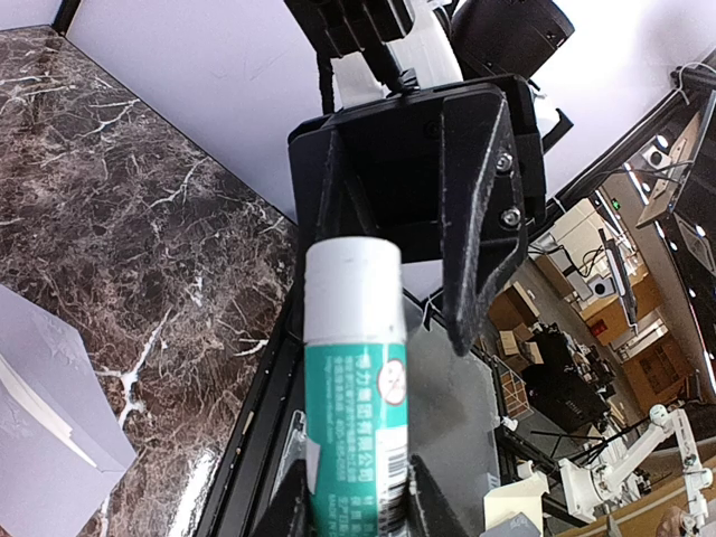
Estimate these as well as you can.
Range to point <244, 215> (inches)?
I'd say 22.9 in.
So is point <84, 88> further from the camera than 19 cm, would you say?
yep
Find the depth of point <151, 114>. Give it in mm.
565 mm or so.
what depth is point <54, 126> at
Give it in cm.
Point <54, 126> sits about 39.0 cm away.
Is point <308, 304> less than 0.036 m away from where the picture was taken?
nope
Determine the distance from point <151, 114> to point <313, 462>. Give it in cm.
Approximately 66.7 cm.
